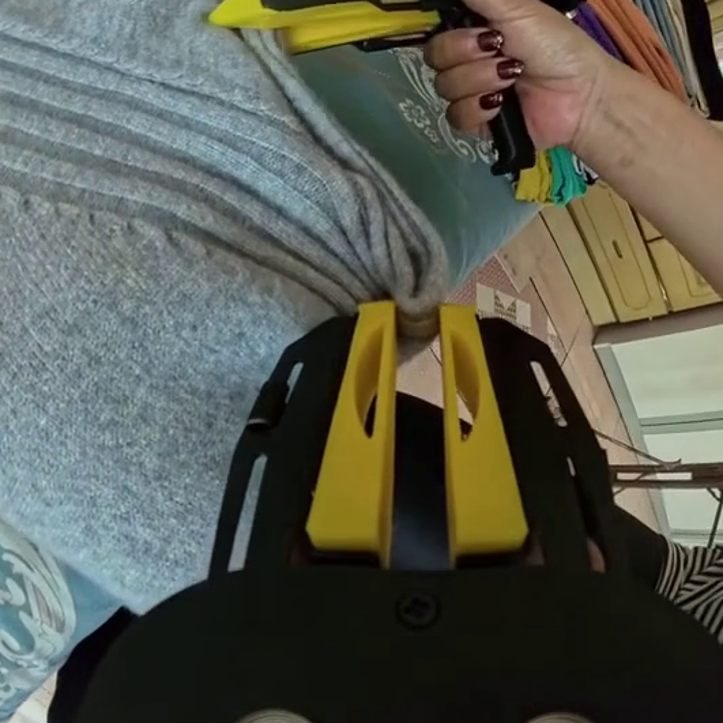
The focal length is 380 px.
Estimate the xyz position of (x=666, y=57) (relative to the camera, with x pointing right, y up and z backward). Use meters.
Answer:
(0.254, 0.255, -0.185)

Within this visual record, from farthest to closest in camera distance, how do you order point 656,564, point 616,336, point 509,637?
point 616,336 → point 656,564 → point 509,637

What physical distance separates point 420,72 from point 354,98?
3.81 inches

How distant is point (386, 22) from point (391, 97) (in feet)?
0.420

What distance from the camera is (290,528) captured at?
0.068 meters

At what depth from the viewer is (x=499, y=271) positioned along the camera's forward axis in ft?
3.176

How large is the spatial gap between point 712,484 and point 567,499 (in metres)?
1.038

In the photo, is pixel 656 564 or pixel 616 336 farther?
pixel 616 336

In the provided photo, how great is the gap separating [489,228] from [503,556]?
28.1 cm

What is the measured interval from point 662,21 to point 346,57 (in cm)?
42.4

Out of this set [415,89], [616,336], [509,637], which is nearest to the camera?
[509,637]

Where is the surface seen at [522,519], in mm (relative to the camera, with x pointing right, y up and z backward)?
(29, -30, -64)

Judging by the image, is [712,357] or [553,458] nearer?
[553,458]

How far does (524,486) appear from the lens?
0.068m

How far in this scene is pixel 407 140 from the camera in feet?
0.810

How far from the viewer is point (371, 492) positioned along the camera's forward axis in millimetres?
72

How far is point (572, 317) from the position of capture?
3.887ft

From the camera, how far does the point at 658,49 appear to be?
0.185 m

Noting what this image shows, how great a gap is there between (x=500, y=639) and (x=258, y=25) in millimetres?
196

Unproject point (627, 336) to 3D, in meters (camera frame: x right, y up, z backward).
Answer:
(0.916, 0.065, -1.112)

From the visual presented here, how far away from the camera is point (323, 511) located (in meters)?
0.071

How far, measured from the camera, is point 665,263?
89.9 cm

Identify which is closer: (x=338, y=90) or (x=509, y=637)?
(x=509, y=637)
